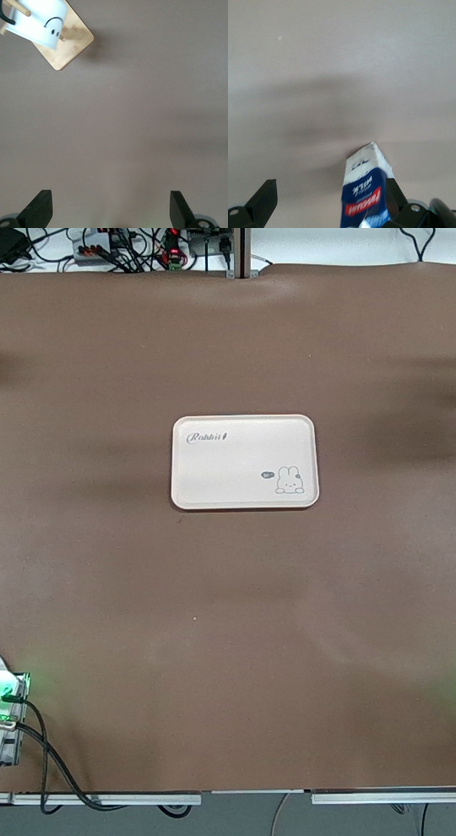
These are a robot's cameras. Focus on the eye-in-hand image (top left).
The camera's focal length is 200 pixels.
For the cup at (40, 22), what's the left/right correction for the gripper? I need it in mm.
Approximately 135 mm left.
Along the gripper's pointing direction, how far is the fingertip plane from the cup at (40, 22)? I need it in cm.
Approximately 19.7 cm.
